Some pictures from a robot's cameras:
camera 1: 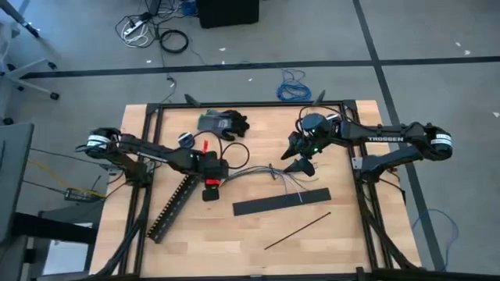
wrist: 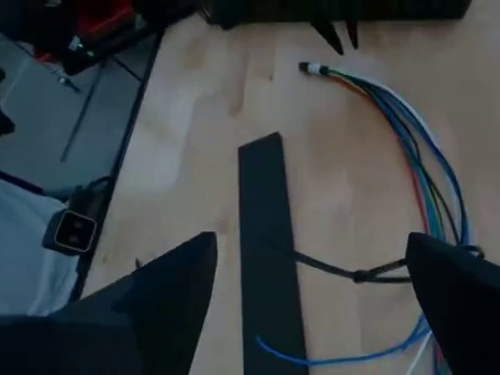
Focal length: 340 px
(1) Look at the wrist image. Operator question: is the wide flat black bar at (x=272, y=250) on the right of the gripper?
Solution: No
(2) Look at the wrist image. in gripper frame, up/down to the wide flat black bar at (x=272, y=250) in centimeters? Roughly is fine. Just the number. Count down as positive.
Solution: 10
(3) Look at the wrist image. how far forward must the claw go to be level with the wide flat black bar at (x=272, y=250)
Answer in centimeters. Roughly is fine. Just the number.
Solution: 17
